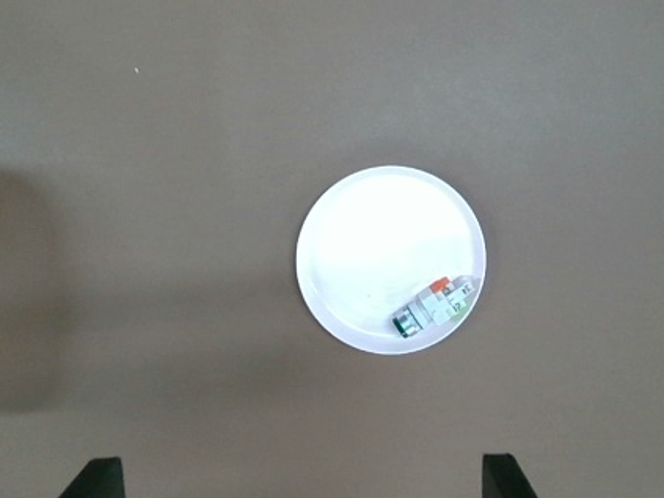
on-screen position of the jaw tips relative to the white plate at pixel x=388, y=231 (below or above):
below
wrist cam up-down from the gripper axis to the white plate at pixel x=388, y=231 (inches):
1 up
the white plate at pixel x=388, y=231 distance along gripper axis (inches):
17
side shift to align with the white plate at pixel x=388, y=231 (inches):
2 to the right
